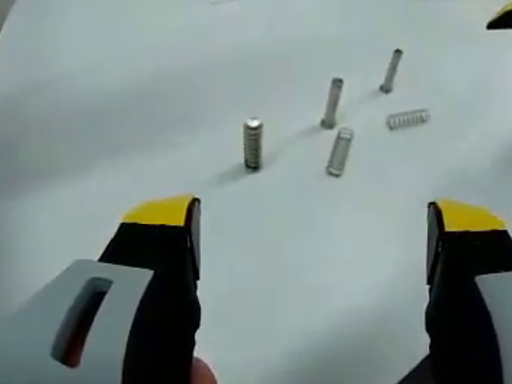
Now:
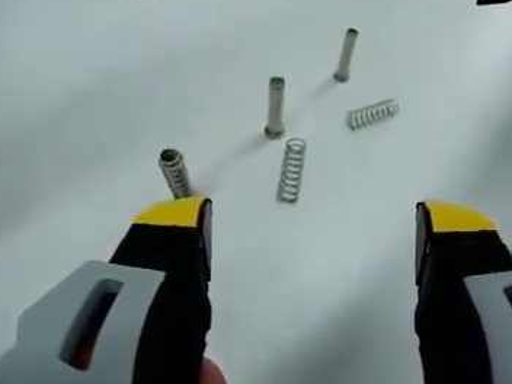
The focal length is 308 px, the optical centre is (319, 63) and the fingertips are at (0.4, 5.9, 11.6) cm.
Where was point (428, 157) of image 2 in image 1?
[450, 159]
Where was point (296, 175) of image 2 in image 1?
[342, 159]
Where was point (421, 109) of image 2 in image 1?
[450, 119]
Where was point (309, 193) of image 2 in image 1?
[352, 177]
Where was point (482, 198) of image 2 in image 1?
[492, 197]
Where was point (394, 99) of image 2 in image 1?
[427, 110]
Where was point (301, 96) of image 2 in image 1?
[352, 100]
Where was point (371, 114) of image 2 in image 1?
[407, 119]
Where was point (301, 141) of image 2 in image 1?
[350, 131]
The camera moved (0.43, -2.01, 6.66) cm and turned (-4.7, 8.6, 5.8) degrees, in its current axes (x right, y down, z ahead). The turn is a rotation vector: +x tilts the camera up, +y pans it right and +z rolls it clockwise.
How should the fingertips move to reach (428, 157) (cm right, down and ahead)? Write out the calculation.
In image 1: (450, 159)
Lens distortion: noticeable, but triangulation still works here
With the camera's turn undone = (450, 159) rotated by (4.7, -8.6, -5.8) degrees = (403, 117)
Shift in y = 117 − 157 = -40 px
Pixels from centre = 117 − 63 = 54 px
Depth = (focal length × move down − pixels from centre × move ahead) / shift = (308 × (-2.01) − 54 × 6.66) / (-40) = (-619.08 − 359.64) / (-40) = -978.72 / (-40) = 24.5 cm
Right of the camera ≈ 9.4 cm
Down from the camera ≈ 8.1 cm
From the fingertips = (right, down, depth) − fingertips = (9.4, 8.1, 24.5) − (0.4, 5.9, 11.6) = (9.0, 2.2, 12.9) cm
Between the fingers? no
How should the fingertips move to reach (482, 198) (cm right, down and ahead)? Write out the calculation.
In image 1: (492, 197)
Lens distortion: noticeable, but triangulation still works here
With the camera's turn undone = (492, 197) rotated by (4.7, -8.6, -5.8) degrees = (442, 146)
Shift in y = 146 − 198 = -52 px
Pixels from centre = 146 − 63 = 83 px
Depth = (focal length × move down − pixels from centre × move ahead) / shift = (308 × (-2.01) − 83 × 6.66) / (-52) = (-619.08 − 552.78) / (-52) = -1171.86 / (-52) = 22.5 cm
Right of the camera ≈ 14.4 cm
Down from the camera ≈ 11.9 cm
From the fingertips = (right, down, depth) − fingertips = (14.4, 11.9, 22.5) − (0.4, 5.9, 11.6) = (14.0, 6.0, 10.9) cm
Between the fingers? no
